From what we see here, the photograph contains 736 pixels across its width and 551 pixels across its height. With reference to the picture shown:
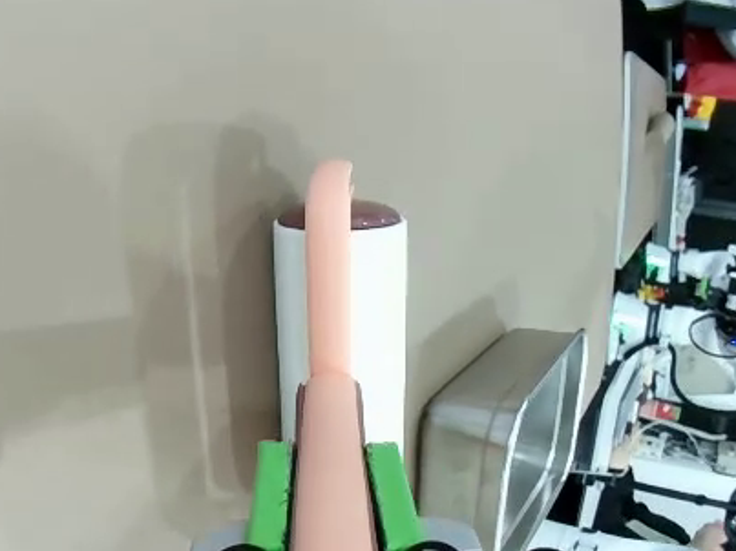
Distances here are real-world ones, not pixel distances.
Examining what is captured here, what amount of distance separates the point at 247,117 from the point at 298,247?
4.5 cm

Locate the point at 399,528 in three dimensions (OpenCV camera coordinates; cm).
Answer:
(0.6, 4.9, 12.3)

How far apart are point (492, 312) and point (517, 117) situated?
0.441ft

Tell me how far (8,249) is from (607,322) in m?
0.878

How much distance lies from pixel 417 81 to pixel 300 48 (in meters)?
0.093

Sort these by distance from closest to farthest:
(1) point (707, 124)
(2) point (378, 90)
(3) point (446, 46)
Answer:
(2) point (378, 90) < (3) point (446, 46) < (1) point (707, 124)

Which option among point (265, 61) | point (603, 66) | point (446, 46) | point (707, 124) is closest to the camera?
point (265, 61)

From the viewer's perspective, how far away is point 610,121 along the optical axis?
0.773 meters

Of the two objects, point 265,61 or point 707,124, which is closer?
point 265,61

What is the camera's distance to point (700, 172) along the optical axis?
409.2 cm

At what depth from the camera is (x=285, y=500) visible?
0.433 feet

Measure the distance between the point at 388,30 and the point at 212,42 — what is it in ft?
0.364

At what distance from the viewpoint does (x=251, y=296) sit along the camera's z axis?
0.717ft

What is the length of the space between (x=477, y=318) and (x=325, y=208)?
0.847 ft

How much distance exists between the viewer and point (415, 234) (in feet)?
1.053

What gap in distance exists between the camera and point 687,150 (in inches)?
161.54

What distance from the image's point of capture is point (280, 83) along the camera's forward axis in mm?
219

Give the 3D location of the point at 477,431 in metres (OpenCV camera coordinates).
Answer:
(0.058, 0.081, 0.337)

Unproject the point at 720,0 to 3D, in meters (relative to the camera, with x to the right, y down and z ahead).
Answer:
(0.911, -0.708, 1.442)

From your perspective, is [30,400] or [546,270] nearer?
[30,400]

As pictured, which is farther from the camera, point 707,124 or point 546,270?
point 707,124

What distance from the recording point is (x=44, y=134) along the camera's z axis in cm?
14.3

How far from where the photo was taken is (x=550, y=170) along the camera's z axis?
53.0 centimetres
